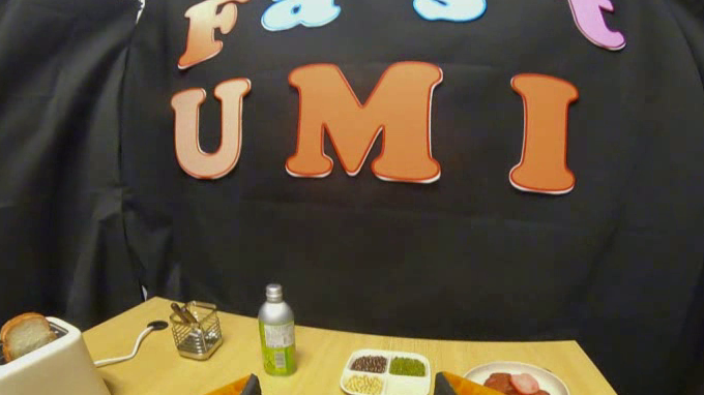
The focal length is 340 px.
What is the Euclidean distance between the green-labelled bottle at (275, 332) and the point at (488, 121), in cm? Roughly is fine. 66 centimetres
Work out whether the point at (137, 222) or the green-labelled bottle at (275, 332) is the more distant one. the point at (137, 222)
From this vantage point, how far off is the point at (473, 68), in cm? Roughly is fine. 71 centimetres
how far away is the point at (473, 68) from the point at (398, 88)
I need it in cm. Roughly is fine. 19 centimetres
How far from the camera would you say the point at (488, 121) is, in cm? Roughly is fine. 71 centimetres
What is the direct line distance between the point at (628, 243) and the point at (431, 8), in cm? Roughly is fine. 83 centimetres
